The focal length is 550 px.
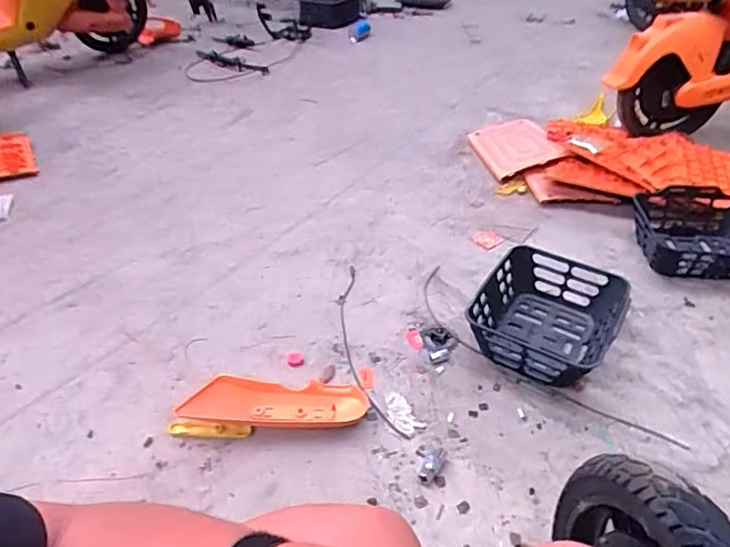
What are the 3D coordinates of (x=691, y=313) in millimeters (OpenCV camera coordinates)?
(810, 98, 1363)

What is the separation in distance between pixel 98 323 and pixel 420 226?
2.924 feet

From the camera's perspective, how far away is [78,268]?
137.3cm

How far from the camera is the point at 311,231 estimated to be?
1.53 meters

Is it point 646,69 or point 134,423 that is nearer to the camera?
point 134,423

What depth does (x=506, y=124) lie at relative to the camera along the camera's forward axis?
2.21 m

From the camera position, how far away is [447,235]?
1.60 metres

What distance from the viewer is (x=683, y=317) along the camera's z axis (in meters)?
1.35

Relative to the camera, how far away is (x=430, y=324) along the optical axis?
1289 mm

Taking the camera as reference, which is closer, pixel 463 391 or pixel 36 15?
pixel 463 391

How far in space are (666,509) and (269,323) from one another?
0.89m

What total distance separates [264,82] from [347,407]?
4.980 feet

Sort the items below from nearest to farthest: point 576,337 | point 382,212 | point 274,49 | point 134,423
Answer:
point 134,423 < point 576,337 < point 382,212 < point 274,49

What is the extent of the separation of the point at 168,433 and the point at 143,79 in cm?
150.8

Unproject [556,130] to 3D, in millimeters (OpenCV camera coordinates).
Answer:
(768, -575, 2207)

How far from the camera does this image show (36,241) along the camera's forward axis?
1.43 m

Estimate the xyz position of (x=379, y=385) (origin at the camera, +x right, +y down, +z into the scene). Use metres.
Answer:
(0.029, 0.232, 1.135)

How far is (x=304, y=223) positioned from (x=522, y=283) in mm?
624

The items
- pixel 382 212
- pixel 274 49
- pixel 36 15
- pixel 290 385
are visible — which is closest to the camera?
pixel 290 385

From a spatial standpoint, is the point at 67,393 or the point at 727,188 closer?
the point at 67,393

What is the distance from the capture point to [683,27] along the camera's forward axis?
1945 mm

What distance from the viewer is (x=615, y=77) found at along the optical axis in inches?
82.74

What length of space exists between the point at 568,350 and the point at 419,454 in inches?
18.10
